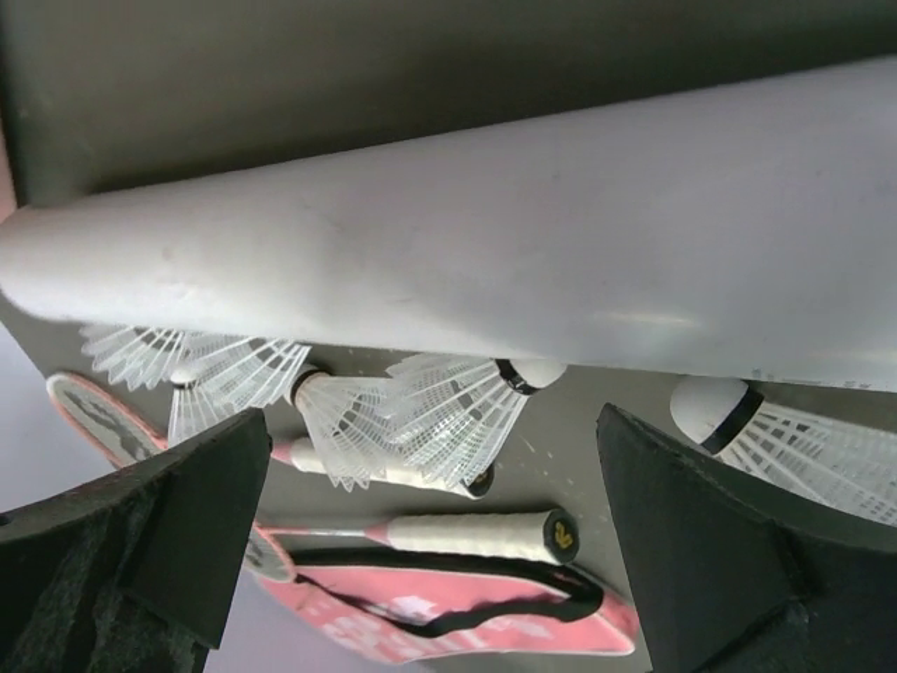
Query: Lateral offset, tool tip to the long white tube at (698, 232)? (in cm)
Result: right: 5.2
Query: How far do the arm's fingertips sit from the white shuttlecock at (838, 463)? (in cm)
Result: 12.3
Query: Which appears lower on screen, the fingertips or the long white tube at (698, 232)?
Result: the fingertips
